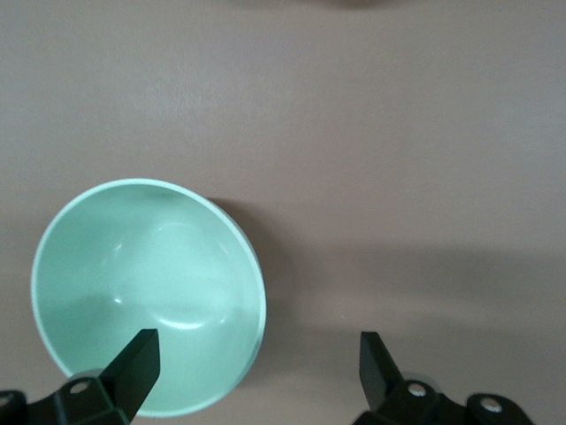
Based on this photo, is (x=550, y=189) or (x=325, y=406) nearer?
(x=550, y=189)

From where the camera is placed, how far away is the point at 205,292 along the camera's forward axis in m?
0.23

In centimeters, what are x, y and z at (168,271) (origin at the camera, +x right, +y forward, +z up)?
(-8.1, 23.7, -4.0)

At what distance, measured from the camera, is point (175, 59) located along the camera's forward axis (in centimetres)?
22.5

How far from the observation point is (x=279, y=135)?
0.22m

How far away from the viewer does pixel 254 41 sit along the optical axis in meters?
0.22

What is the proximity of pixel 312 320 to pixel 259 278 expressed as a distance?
7.4 cm

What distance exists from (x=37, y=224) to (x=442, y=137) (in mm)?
287

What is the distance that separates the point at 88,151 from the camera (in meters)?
0.24

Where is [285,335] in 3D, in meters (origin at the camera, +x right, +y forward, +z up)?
(0.000, 0.235, -0.083)

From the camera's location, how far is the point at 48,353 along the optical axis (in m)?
0.26

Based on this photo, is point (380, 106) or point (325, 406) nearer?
point (380, 106)

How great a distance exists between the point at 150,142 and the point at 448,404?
8.62 inches

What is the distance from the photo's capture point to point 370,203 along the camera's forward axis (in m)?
0.22

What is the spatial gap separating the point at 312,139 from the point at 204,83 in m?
0.08

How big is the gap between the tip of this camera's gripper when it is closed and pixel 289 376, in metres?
0.09

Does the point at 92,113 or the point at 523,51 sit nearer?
the point at 523,51

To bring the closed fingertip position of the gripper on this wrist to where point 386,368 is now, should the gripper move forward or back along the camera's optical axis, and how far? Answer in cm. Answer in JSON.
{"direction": "back", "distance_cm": 4.7}

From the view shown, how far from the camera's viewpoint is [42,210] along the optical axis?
247 mm

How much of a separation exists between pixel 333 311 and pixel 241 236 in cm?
9.2

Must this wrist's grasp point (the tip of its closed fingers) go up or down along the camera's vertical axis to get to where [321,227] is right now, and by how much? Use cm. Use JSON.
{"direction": "up", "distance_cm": 5.1}

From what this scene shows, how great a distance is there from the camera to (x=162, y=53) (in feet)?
0.74

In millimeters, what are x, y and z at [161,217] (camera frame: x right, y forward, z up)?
(-80, 221, -2)

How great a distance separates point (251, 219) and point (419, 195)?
10.9cm

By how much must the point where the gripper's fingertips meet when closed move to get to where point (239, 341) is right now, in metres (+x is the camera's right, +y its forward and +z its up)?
(-0.017, 0.042, -0.017)
